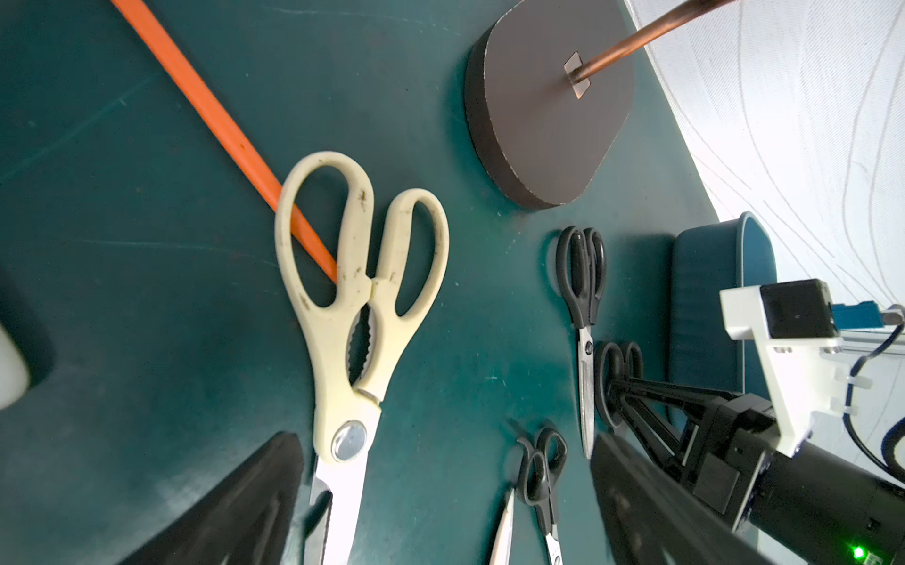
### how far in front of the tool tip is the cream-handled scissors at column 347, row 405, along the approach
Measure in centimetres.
Something like 3.0 cm.

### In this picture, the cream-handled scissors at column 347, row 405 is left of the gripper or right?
Left, judging by the image.

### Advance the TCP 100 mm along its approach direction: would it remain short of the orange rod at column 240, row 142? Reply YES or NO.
NO

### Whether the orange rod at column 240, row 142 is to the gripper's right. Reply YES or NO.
NO

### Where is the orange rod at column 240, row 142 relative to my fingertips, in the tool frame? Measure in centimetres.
It's 7.7 cm left, 7.6 cm up and 6.3 cm forward in the gripper's frame.

